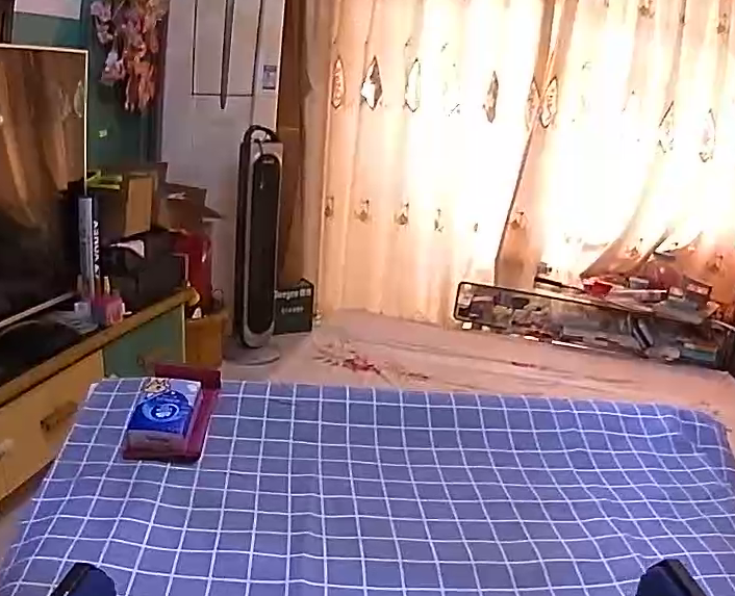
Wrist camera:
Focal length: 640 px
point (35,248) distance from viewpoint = 6 feet
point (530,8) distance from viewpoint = 9 feet
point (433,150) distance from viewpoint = 10 feet
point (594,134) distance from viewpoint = 9 feet
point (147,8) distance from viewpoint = 8 feet
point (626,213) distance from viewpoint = 9 feet
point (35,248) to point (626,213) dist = 8 feet
